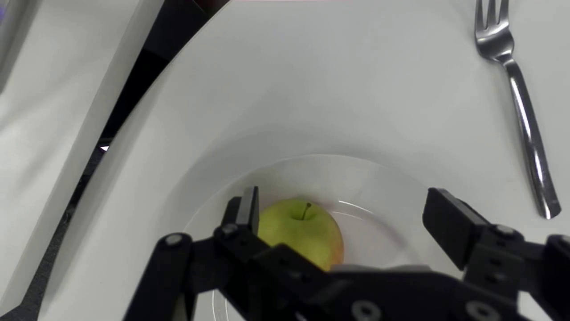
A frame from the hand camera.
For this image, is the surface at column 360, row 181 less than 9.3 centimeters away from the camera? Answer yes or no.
no
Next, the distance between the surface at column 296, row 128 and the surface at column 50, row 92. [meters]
about 0.191 meters
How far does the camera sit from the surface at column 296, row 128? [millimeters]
about 251 millimeters
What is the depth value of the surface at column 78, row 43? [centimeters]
about 22.7 centimeters
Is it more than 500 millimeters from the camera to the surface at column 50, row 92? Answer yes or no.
no
